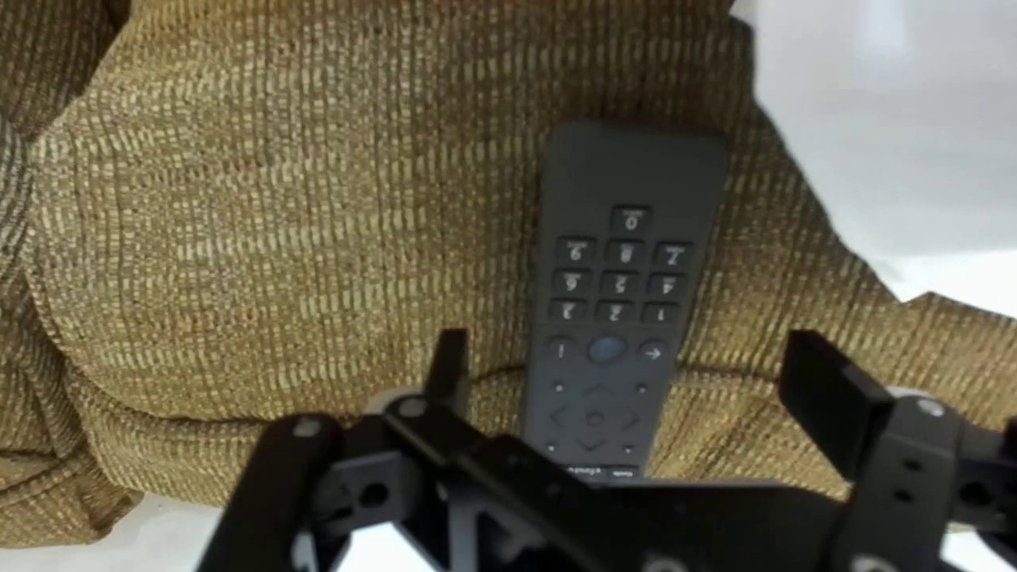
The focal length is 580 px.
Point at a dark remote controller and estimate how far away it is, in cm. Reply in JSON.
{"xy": [633, 179], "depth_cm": 14.5}
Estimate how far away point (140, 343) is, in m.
0.183
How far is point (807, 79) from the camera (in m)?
0.080
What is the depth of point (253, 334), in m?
0.181
